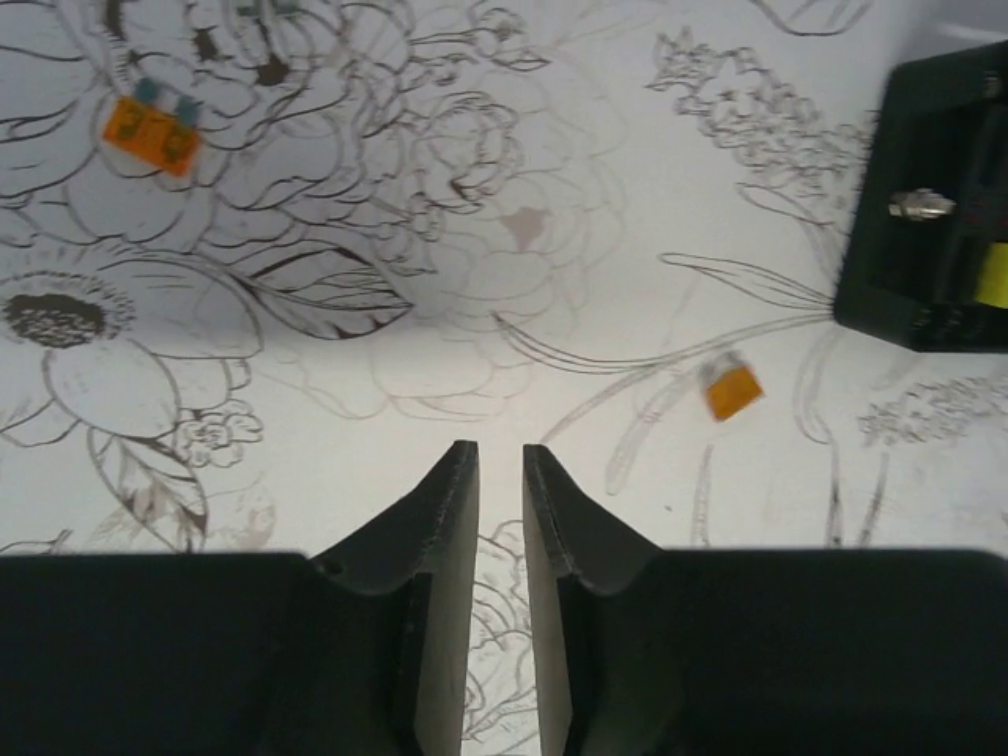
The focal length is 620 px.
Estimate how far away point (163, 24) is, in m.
0.146
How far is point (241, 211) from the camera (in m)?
0.163
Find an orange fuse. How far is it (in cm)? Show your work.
Pixel: (730, 381)
Edge pixels: (706, 399), (749, 370)
Span in the image = √((749 - 706)² + (399 - 370)²) = 52 px
Actual span ≈ 1.8 cm
Distance from the camera = focal length · actual span / span in the image = 620 · 1.8 / 52 = 21.5 cm
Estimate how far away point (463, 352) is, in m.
0.189
